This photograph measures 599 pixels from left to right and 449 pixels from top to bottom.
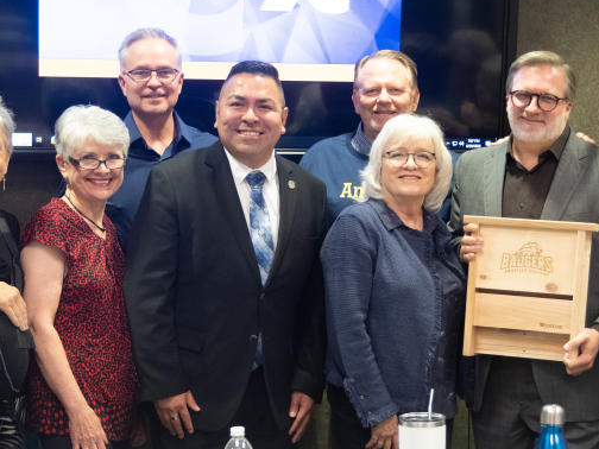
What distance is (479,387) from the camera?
330 cm

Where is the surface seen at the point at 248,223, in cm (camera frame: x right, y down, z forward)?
(-16, 0, 330)

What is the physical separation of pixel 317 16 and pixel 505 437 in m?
1.82

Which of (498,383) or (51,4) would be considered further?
(51,4)

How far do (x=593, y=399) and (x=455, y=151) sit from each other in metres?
1.28

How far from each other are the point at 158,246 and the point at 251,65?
666mm

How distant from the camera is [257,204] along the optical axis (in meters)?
3.32

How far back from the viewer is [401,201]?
3.22m

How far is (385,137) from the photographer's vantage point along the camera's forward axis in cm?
319

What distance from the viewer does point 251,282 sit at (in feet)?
10.6

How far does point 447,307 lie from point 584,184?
621mm

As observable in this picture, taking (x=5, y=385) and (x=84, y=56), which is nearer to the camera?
(x=5, y=385)

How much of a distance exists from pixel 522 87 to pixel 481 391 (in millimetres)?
1008

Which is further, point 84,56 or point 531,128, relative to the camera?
point 84,56

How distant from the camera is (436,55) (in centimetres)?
413

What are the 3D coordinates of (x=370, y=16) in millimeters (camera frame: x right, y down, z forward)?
(285, -838, 4116)

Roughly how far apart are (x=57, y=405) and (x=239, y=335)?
583 mm

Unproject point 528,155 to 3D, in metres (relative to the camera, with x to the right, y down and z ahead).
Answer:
(0.77, -0.23, 3.43)

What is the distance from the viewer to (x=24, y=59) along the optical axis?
12.9ft

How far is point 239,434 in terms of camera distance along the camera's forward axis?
2100 mm

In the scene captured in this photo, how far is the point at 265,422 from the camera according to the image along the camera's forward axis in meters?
3.29
